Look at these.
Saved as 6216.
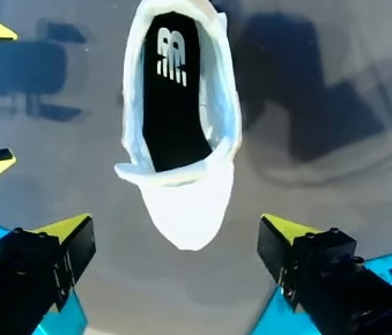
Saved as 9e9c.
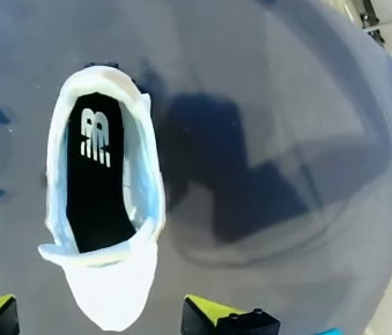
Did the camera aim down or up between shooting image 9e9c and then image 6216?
Down.
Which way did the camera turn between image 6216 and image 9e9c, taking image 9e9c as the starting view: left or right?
Left.
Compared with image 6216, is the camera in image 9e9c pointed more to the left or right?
Right.
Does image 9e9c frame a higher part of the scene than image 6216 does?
Yes.
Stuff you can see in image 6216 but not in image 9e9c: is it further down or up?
Down.
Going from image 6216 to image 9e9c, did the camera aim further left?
No.
